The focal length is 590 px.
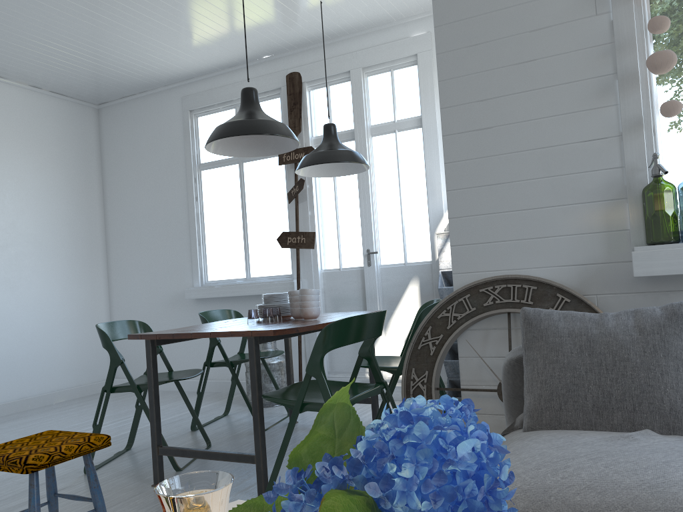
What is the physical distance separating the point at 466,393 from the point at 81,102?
21.1ft

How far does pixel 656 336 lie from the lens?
7.19ft

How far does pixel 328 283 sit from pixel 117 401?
9.04ft

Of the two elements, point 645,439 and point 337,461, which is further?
point 645,439

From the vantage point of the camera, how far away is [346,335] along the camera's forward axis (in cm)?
289

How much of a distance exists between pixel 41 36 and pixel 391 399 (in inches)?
190

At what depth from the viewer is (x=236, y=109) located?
6.74 meters

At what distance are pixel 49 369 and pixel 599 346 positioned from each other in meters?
6.34

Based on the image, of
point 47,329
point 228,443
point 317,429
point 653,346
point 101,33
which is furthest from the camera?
point 47,329

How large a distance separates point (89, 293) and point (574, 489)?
6.83 m

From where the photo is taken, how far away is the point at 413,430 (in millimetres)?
400

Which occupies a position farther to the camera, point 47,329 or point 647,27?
point 47,329

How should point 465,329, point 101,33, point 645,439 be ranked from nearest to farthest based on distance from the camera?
point 645,439, point 465,329, point 101,33

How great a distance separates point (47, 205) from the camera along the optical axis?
6.92 metres

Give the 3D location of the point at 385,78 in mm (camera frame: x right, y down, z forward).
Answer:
(437, -1887, 5921)

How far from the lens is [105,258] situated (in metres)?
7.63

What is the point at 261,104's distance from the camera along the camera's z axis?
21.7ft

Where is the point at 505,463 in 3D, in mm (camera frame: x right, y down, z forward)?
(112, 135, 405)

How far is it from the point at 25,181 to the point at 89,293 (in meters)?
1.52

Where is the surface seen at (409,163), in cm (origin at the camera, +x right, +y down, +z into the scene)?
(67, -102, 581)

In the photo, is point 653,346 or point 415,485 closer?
point 415,485

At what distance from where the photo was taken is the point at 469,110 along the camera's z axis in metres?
3.10

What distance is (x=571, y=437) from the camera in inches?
82.9
